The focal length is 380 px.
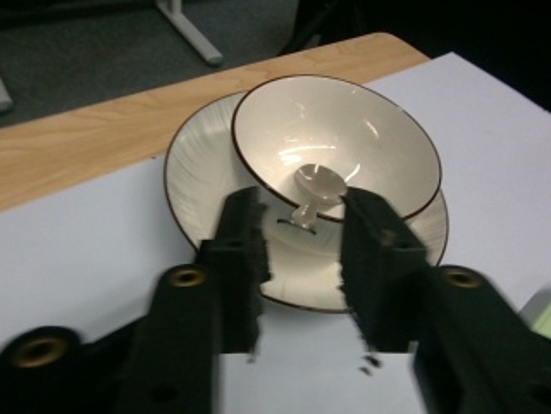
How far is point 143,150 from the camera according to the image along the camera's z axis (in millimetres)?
294

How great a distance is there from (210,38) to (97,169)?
58.93 inches

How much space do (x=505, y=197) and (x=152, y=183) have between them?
28.2cm

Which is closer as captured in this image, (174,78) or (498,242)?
(498,242)

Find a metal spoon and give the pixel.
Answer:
[319, 183]

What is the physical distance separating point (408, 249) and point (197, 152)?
7.53 inches

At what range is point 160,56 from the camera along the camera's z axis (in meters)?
1.455

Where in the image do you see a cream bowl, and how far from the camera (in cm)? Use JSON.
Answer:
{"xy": [338, 144], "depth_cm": 24.2}

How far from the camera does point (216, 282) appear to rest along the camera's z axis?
72mm

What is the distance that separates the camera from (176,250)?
22.2 cm

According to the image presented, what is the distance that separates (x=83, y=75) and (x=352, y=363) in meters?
1.424

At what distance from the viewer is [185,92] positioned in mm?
349

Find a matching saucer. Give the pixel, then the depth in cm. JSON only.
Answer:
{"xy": [195, 173], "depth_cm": 23.6}

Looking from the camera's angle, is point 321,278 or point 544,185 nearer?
point 321,278

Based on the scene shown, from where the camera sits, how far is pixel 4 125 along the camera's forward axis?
43.06 inches

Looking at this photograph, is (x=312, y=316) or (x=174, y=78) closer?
(x=312, y=316)

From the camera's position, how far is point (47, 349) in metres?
0.059

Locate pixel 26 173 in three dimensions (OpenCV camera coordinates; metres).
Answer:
(-0.176, -0.024, 0.259)

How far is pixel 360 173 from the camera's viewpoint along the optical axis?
0.238 m

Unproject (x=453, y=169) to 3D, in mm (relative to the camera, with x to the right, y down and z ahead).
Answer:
(153, -32, 324)
